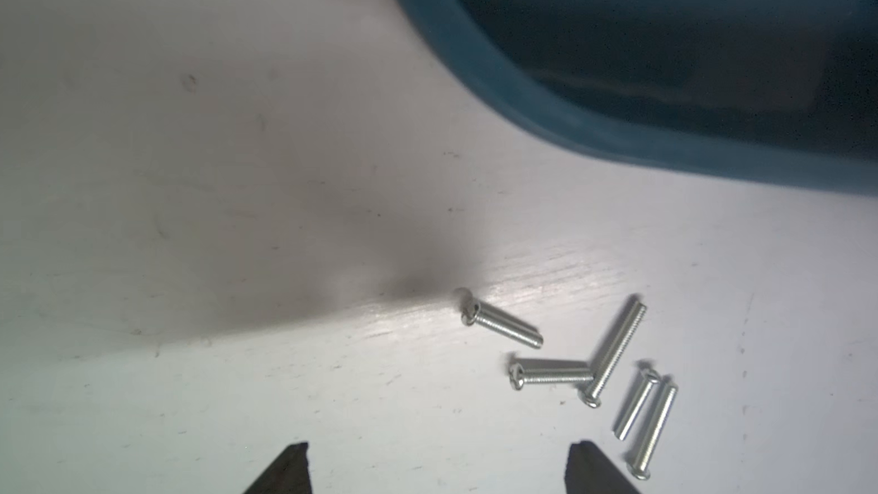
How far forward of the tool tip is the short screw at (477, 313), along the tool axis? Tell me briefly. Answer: Approximately 4.8 cm.
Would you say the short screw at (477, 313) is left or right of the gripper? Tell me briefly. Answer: Going by the photo, right.
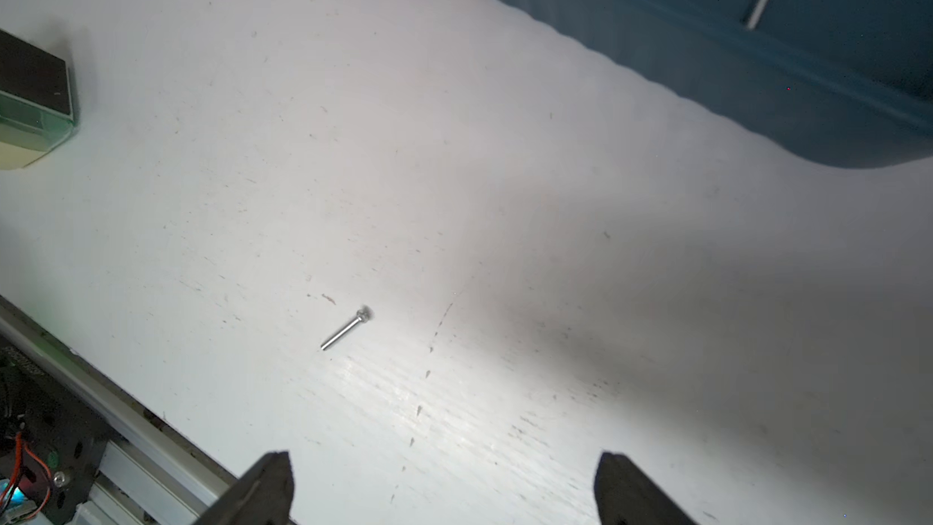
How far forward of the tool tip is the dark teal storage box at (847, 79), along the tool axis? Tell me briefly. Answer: Approximately 5.8 cm.
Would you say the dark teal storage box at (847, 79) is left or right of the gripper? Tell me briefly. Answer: Going by the photo, right.
